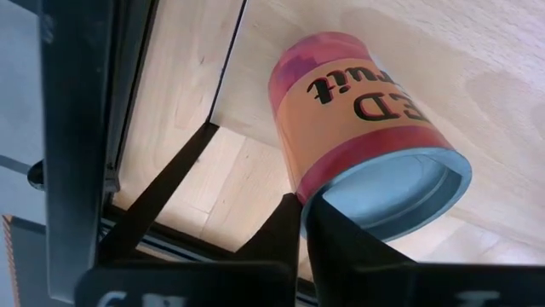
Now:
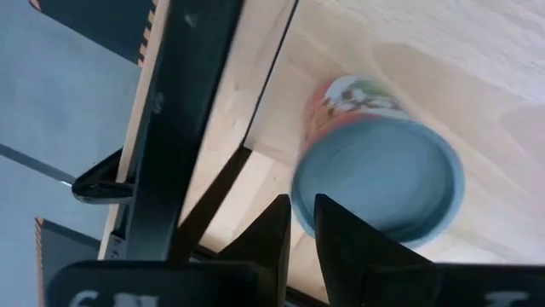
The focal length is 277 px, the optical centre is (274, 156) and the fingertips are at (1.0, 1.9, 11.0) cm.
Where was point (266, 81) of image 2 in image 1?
[228, 54]
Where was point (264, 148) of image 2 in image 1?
[233, 124]
